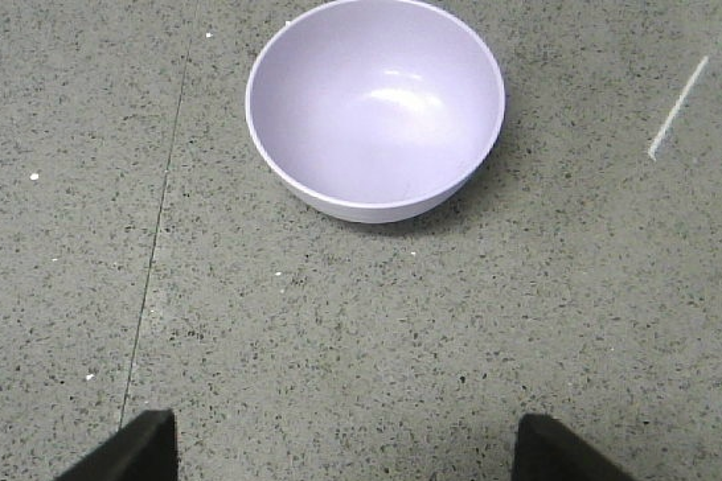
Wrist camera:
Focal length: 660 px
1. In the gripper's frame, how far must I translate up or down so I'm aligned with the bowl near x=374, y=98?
The up/down move of the end effector in its own frame that lines it up with the bowl near x=374, y=98 is 1.6 inches up.
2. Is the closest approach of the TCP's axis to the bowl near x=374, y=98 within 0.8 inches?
No.
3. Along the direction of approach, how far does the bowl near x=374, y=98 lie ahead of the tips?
The forward offset of the bowl near x=374, y=98 from the gripper's fingertips along the tool axis is 12.0 inches.
